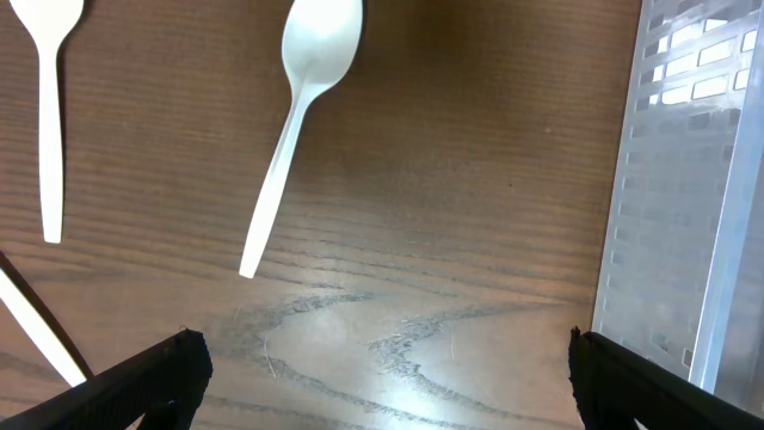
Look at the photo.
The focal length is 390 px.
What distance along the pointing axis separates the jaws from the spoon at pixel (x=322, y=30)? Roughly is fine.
around 15cm
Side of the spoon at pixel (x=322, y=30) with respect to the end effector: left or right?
left
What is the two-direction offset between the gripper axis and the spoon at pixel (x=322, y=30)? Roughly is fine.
left: 3cm and up: 7cm
